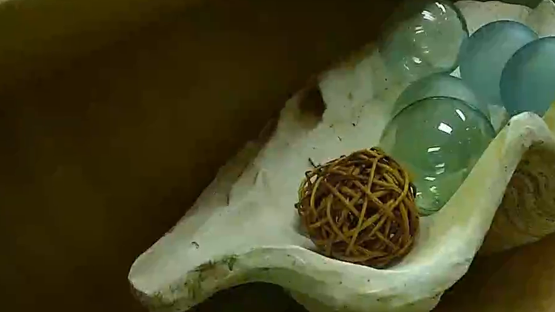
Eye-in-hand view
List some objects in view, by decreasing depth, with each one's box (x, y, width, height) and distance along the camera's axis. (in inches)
1. glass ball: [459, 20, 77, 84]; 24.4 in
2. glass ball: [392, 73, 94, 42]; 23.1 in
3. glass ball: [379, 97, 116, 118]; 19.4 in
4. brown wicker ball: [296, 148, 124, 120]; 15.6 in

